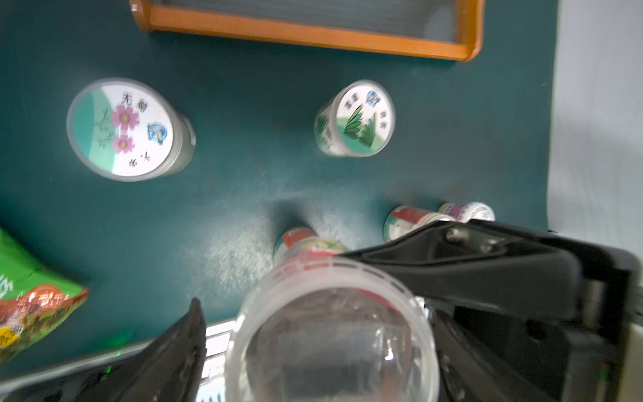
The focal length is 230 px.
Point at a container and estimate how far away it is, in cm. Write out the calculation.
Pixel: (132, 138)
Opposite edges: (94, 171), (161, 97)
Size in the image = √((161 - 94)² + (171 - 97)²) = 100 px
True size ≈ 8.5 cm
Distance from the camera = focal length · true size / size in the image = 230 · 8.5 / 100 = 19.6 cm
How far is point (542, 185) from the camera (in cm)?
52.6
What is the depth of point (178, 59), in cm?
28.1
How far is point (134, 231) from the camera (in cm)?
28.7
